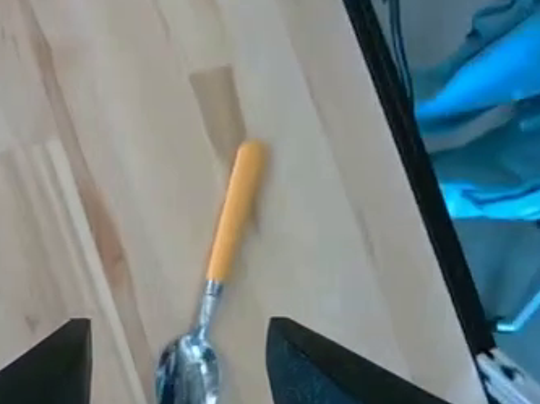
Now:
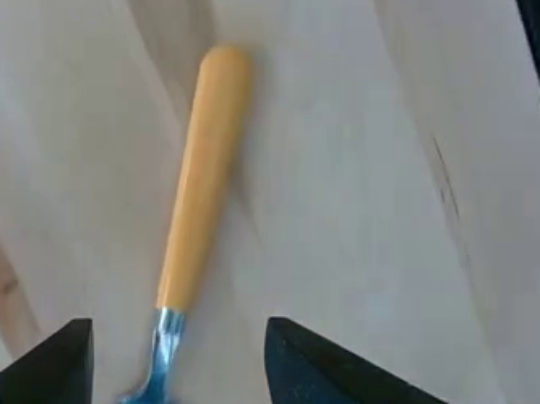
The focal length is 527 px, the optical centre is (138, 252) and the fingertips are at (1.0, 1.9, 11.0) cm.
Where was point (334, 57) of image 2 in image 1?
[307, 156]
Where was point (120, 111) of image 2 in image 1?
[192, 164]
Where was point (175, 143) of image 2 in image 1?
[220, 187]
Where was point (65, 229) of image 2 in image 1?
[156, 227]
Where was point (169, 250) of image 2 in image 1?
[215, 246]
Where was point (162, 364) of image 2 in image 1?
[206, 316]
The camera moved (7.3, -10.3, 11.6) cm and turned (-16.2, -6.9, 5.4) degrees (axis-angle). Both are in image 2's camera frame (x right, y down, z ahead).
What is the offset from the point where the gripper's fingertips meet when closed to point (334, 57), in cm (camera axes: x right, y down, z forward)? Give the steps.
In image 1: (307, 156)
Lens distortion: small
Without the rotation = (307, 156) rotated by (16.2, 6.9, -5.4) degrees = (384, -43)
Disparity in y = -43 - 57 = -100 px
Pixels from centre = -43 - 252 = -295 px
Depth = (focal length * move down - pixels from centre * move ahead) / disparity = (527 * (-10.3) - (-295) * 11.6) / (-100) = (-5428.1 - (-3422)) / (-100) = -2006.1 / (-100) = 20.1 cm
Right of the camera = (x - centre x) * depth / focal length = (334 - 138) * 20.1 / 527 = 7.5 cm
Down from the camera = (y - centre y) * depth / focal length = (57 - 252) * 20.1 / 527 = -7.4 cm
Offset = (right, down, depth) - fingertips = (7.5, -7.4, 20.1) - (1.0, 1.9, 11.0) = (6.5, -9.3, 9.1) cm
Would the fingertips close on that exact spot? no
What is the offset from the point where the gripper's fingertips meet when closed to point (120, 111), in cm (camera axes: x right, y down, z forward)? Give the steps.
In image 1: (192, 164)
Lens distortion: small
Without the rotation = (192, 164) rotated by (16.2, 6.9, -5.4) degrees = (249, -14)
Disparity in x = 249 - 120 = 129 px
Pixels from centre = 249 - 138 = 111 px
Depth = (focal length * move right - pixels from centre * move ahead) / disparity = (527 * 7.3 - 111 * 11.6) / 129 = (3847.1 - 1287.6) / 129 = 2559.5 / 129 = 19.8 cm
Right of the camera = (x - centre x) * depth / focal length = (120 - 138) * 19.8 / 527 = -0.7 cm
Down from the camera = (y - centre y) * depth / focal length = (111 - 252) * 19.8 / 527 = -5.3 cm
Offset = (right, down, depth) - fingertips = (-0.7, -5.3, 19.8) - (1.0, 1.9, 11.0) = (-1.7, -7.2, 8.8) cm
Would the fingertips close on that exact spot? no
